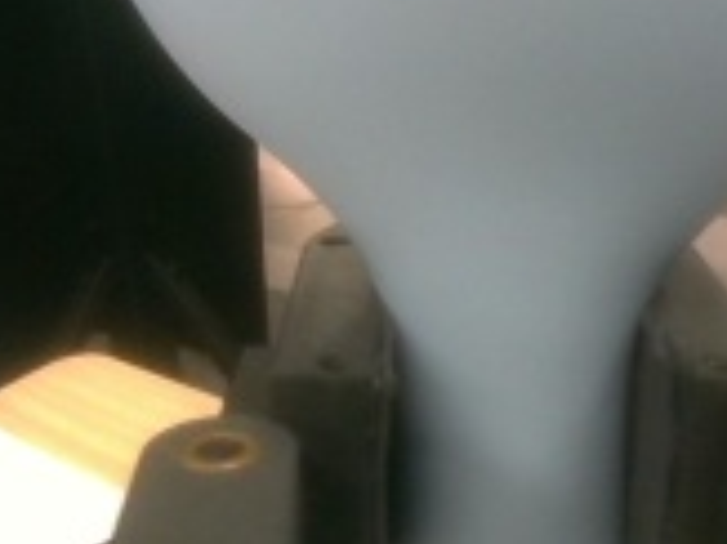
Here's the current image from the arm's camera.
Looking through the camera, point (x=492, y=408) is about 8.1 cm away.
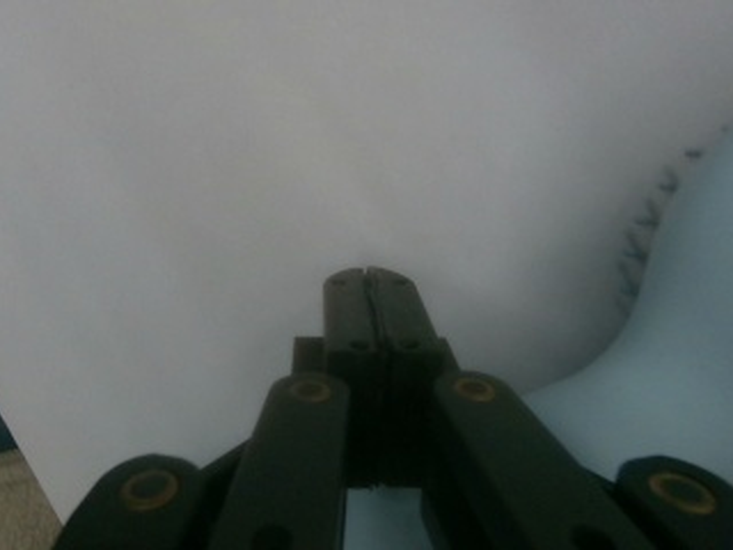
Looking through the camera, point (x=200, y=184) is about 14.0 cm away.
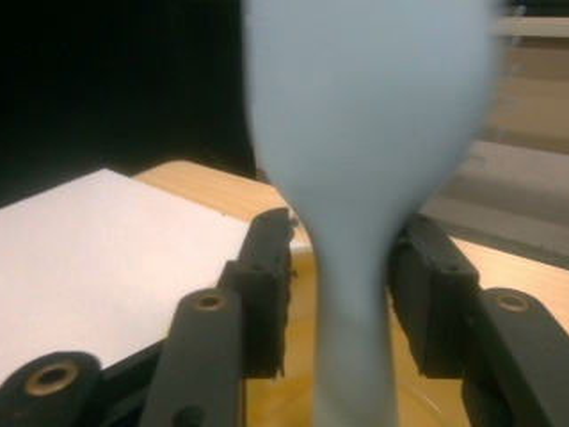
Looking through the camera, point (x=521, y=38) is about 118.9 cm away.
